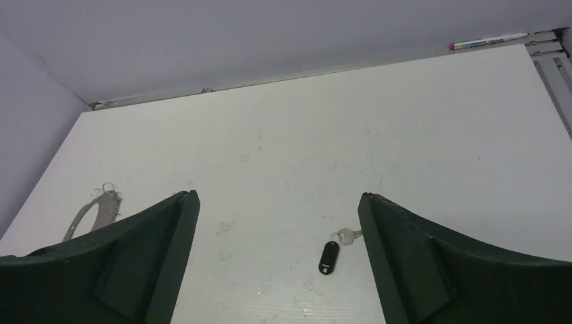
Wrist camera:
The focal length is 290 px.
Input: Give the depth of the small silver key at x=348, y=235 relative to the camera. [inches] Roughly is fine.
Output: 17 inches
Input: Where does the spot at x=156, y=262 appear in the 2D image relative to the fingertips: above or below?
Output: Below
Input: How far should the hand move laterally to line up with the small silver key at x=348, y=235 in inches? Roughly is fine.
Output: Right: 4 inches
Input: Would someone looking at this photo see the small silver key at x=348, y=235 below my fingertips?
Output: Yes
